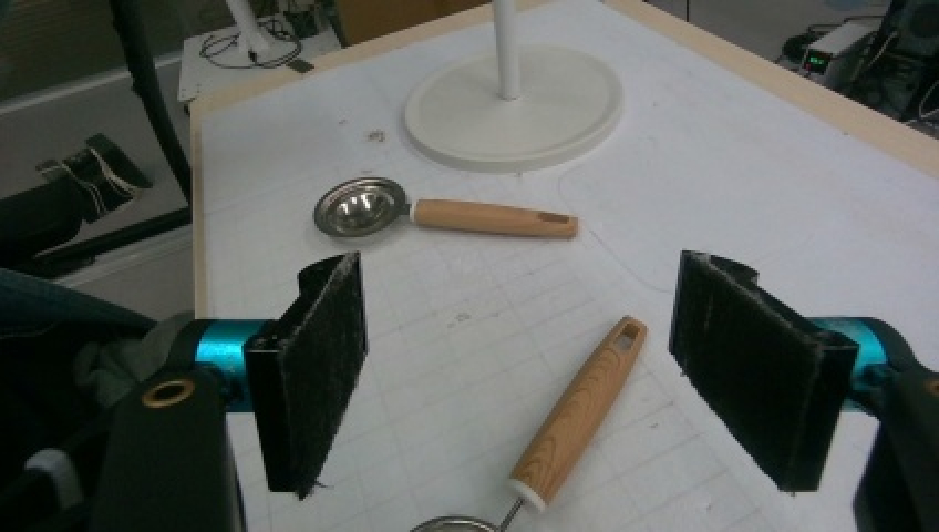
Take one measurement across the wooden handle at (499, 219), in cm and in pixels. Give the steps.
True size ≈ 11.9 cm
Edge pixels: (412, 210), (575, 227)
Size in the image = √((575 - 412)² + (227 - 210)²) = 164 px
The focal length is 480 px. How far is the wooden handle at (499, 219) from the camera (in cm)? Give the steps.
Distance = focal length · true size / size in the image = 480 · 11.9 / 164 = 34.8 cm
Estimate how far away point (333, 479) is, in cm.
25.2
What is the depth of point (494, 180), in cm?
39.9
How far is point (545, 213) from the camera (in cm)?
34.3
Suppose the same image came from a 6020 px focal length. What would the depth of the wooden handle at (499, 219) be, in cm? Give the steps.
Distance = focal length · true size / size in the image = 6020 · 11.9 / 164 = 436.8 cm
